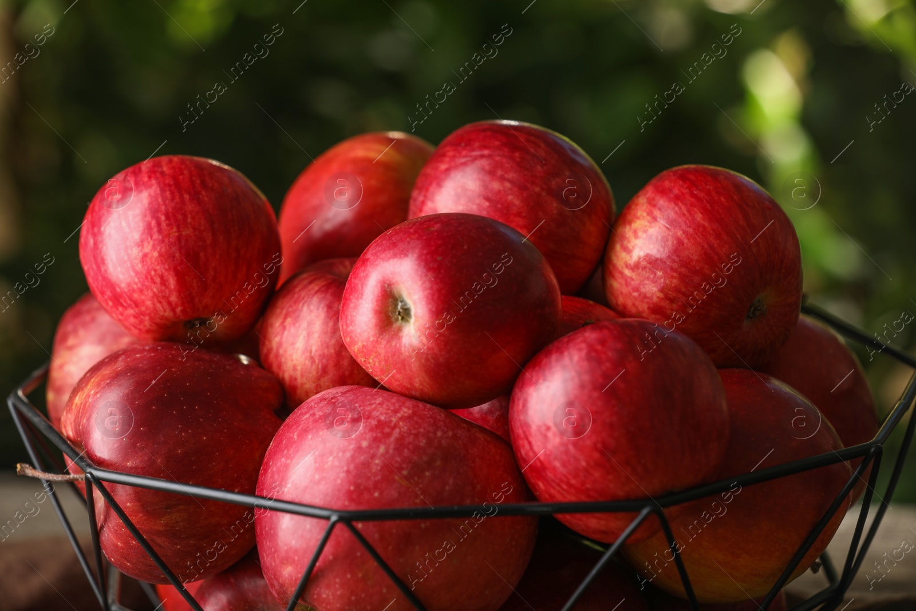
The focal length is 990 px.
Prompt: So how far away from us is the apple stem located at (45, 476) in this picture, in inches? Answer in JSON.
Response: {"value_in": 12.4}

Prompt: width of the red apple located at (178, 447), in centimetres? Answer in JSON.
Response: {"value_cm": 7.6}

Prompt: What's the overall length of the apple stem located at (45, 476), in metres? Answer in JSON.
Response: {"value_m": 0.022}

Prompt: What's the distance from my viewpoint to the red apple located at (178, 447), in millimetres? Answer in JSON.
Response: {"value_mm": 313}

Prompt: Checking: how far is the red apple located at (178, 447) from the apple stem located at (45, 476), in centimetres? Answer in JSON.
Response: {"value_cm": 4.4}

